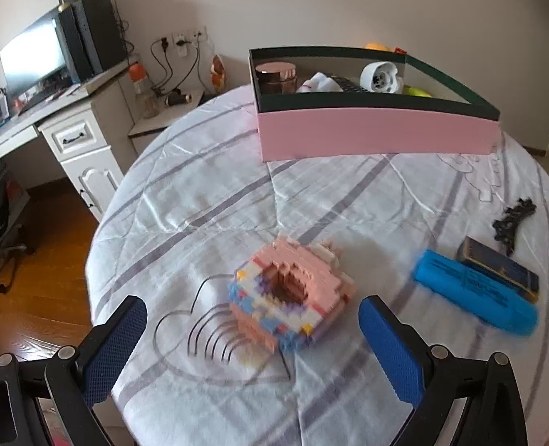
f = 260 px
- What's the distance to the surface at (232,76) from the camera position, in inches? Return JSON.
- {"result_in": 44.9}
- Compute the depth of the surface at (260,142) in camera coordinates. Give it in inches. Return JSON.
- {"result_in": 7.9}
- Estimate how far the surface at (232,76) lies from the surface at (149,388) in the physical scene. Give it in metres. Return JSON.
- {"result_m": 1.340}
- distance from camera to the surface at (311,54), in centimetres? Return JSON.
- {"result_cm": 33.9}
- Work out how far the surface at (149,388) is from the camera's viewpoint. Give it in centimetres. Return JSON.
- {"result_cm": 9.6}
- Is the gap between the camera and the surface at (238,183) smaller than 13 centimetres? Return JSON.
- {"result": false}
